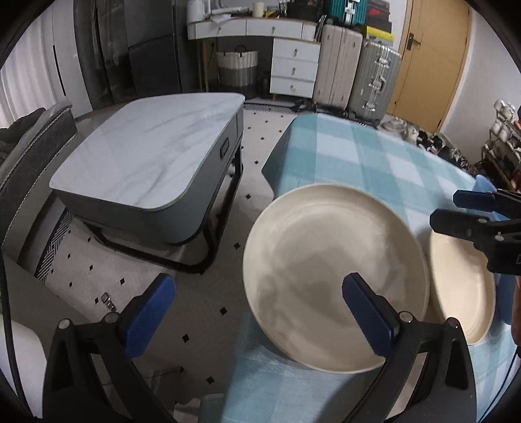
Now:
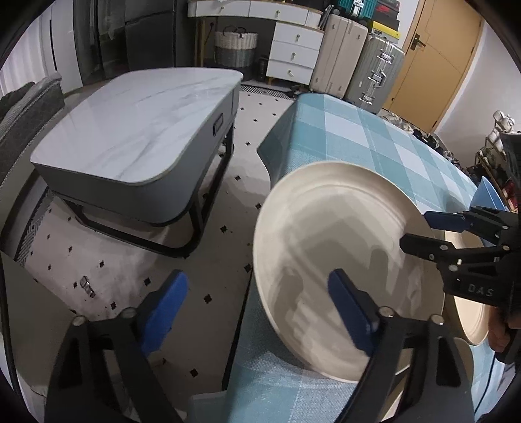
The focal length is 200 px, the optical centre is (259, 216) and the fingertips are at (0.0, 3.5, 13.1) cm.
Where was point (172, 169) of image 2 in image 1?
[183, 196]
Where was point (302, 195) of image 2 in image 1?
[288, 217]
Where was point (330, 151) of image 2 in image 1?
[319, 172]
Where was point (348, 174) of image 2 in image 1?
[333, 194]
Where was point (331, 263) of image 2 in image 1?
[315, 277]
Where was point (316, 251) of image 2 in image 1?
[301, 267]
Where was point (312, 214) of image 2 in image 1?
[298, 234]
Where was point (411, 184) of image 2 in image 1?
[401, 193]
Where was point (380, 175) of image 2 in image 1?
[364, 192]
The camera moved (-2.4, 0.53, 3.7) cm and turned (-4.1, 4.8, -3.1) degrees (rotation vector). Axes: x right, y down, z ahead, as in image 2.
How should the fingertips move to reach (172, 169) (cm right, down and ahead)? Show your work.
Same point in image 1: (183, 196)
Lens distortion: small
Without the rotation = (183, 196) rotated by (4.1, -4.8, 3.1) degrees = (164, 176)
Disparity in x = 164 - 172 = -8 px, too small to triangulate
Estimated depth ≈ 30.6 cm
Right of the camera ≈ -14.5 cm
Down from the camera ≈ -7.8 cm
From the fingertips = (right, down, depth) - fingertips = (-14.5, -7.8, 30.6) - (0.0, 3.5, 13.1) = (-14.5, -11.3, 17.5) cm
Would the fingertips close on that exact spot? no
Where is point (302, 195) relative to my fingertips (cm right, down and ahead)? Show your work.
Same point in image 1: (288, 217)
Lens distortion: small
Without the rotation = (288, 217) rotated by (4.1, -4.8, 3.1) degrees = (271, 204)
Disparity in x = 271 - 302 = -31 px
Pixels from centre = 271 - 259 = 12 px
Depth = (focal length · move right - pixels from centre · move ahead) / disparity = (200 · (-2.4) - 12 · 3.7) / (-31) = (-480 - 44.4) / (-31) = -524.4 / (-31) = 16.9 cm
Right of the camera = (x - centre x) · depth / focal length = (302 - 259) · 16.9 / 200 = 3.6 cm
Down from the camera = (y - centre y) · depth / focal length = (195 - 216) · 16.9 / 200 = -1.8 cm
From the fingertips = (right, down, depth) - fingertips = (3.6, -1.8, 16.9) - (0.0, 3.5, 13.1) = (3.6, -5.3, 3.8) cm
Would the fingertips close on that exact spot? no
